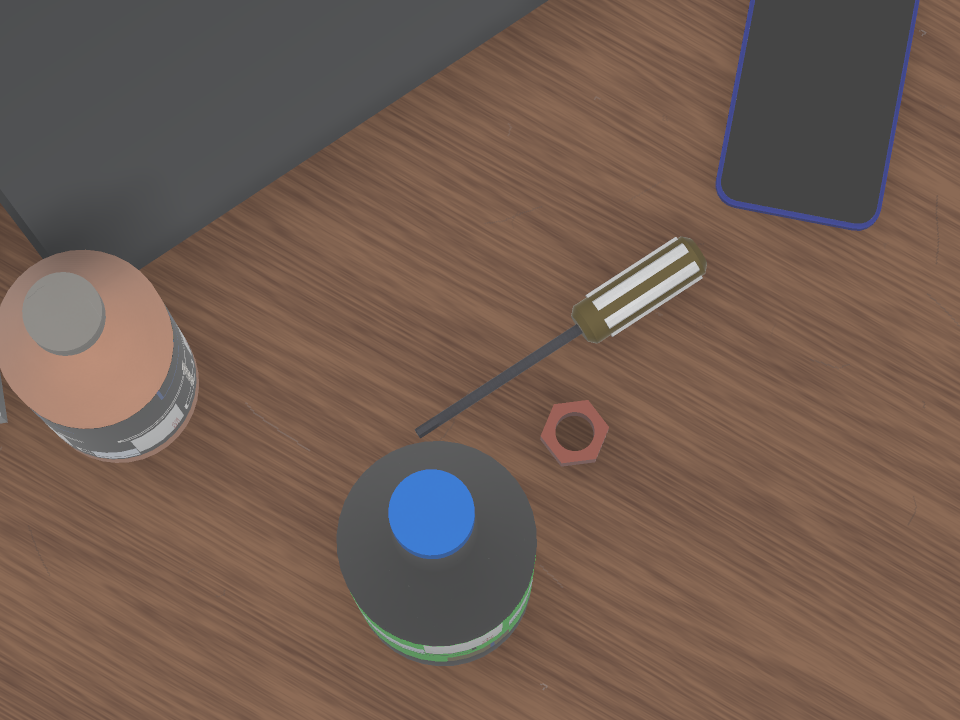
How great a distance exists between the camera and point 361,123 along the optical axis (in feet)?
5.208

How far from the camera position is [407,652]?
58.90 inches

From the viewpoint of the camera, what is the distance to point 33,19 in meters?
1.136

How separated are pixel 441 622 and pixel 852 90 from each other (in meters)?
0.356

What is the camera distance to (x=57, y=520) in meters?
1.564

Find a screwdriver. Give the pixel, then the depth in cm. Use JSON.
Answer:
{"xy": [605, 311], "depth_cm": 155.6}

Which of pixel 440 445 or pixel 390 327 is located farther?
pixel 390 327

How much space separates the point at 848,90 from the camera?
5.184 ft

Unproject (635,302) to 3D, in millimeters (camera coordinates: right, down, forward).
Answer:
(67, -25, 1556)

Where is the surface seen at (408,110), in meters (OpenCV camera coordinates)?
(-0.031, -0.109, 1.588)

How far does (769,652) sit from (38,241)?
14.22 inches

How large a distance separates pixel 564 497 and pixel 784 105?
0.195m

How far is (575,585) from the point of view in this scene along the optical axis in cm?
156.0

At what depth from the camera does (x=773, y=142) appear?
1.577 m

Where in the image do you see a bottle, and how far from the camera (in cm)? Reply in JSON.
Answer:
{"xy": [438, 551], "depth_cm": 126.0}

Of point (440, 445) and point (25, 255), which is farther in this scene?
point (25, 255)

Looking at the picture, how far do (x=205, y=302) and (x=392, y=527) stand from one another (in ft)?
1.109

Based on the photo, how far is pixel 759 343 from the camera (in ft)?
5.163
